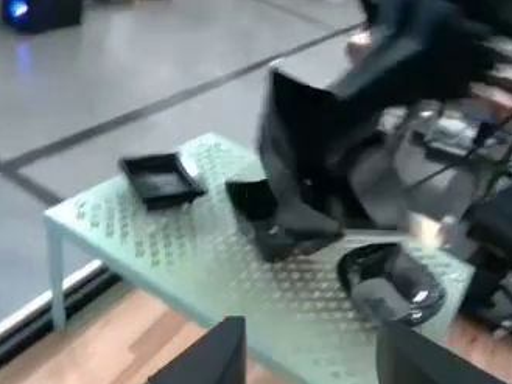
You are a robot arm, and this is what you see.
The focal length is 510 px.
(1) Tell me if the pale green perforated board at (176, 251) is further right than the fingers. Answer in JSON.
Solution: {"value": false}
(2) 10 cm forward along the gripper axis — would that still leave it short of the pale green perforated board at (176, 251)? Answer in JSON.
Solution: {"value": true}
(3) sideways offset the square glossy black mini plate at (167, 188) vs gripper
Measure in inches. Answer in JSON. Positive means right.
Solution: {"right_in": -4.2}
